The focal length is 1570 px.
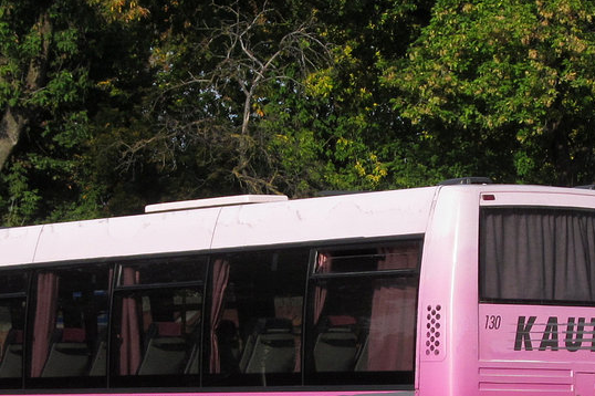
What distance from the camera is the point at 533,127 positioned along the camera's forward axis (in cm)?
2543

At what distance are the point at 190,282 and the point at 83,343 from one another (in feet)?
4.56

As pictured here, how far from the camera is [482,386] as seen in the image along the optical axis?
10.2m

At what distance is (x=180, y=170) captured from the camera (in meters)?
30.1

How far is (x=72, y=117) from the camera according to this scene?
32318 mm

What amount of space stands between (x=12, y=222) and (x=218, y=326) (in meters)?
19.7

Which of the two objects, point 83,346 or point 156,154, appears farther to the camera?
point 156,154

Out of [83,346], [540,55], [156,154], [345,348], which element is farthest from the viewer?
[156,154]

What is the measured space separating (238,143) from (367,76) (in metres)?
2.56

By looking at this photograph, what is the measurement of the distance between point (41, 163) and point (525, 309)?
23390mm

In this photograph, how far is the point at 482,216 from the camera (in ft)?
34.5

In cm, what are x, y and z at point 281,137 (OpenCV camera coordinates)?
(-28, -103, 2679)

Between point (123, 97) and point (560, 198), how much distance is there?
2268 cm

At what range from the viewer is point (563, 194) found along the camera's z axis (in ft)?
36.2

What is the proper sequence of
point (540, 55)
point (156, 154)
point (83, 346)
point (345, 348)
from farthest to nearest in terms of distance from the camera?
1. point (156, 154)
2. point (540, 55)
3. point (83, 346)
4. point (345, 348)

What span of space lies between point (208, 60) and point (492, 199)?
60.9 ft

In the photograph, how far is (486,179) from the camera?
10999 millimetres

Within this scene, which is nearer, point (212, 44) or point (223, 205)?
point (223, 205)

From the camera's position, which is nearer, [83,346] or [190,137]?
[83,346]

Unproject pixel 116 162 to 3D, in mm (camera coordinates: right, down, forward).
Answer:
(-3555, -710, 30765)

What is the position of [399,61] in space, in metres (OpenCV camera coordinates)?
(1.75, -2.35, 27.24)

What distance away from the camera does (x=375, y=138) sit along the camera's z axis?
1123 inches

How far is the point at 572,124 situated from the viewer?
26638 millimetres
